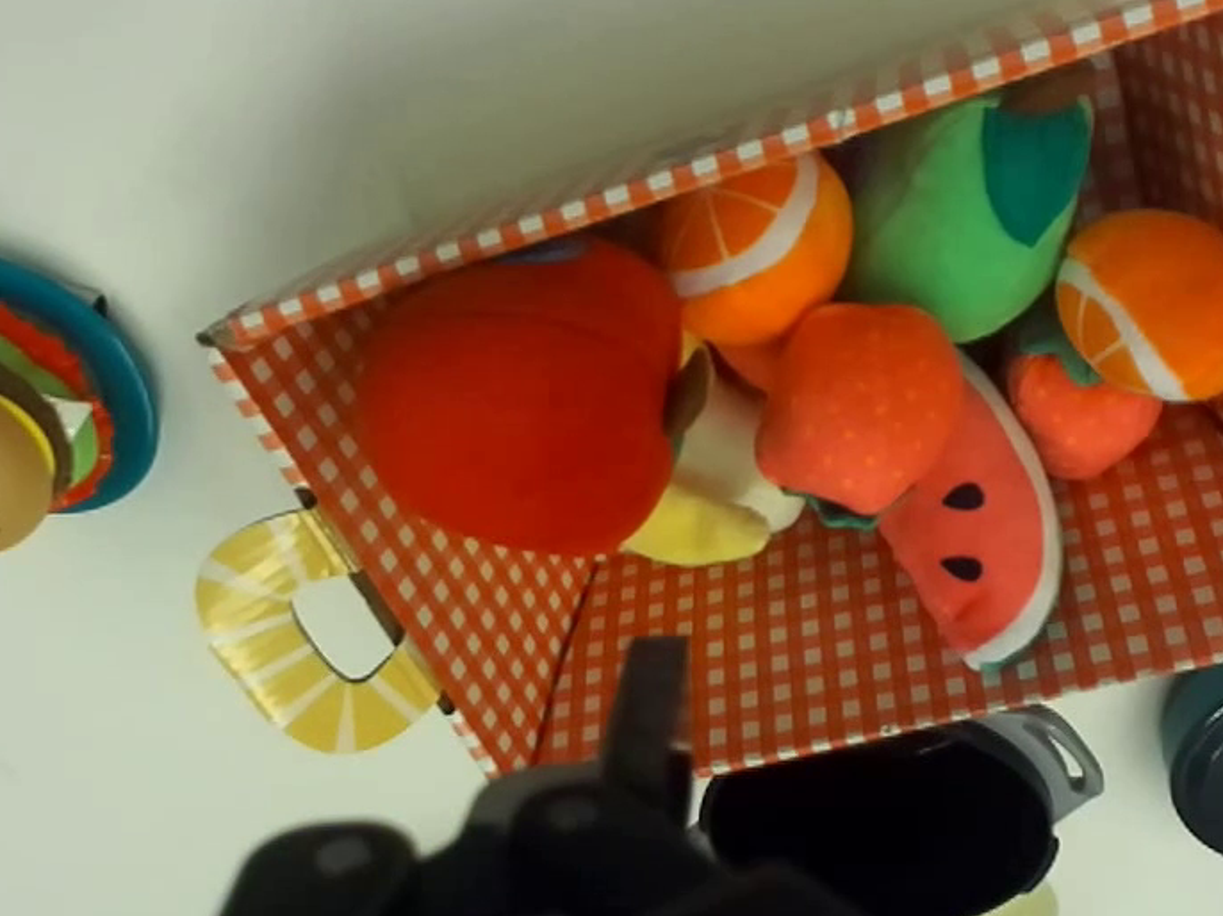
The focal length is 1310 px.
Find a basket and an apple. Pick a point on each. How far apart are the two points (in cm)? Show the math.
Basket: at (724, 642), depth ~ 43.3 cm
Apple: at (514, 401), depth ~ 28.6 cm
Difference in the image plane ~ 7.8 cm
Depth difference = 43.3 - 28.6 = 14.7 cm
Total distance = sqrt(difference in the image plane**2 + depth difference**2) = sqrt(7.8**2 + 14.7**2) = 16.6 cm
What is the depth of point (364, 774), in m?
0.547
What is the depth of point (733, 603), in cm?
44.5
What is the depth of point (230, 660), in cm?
34.8
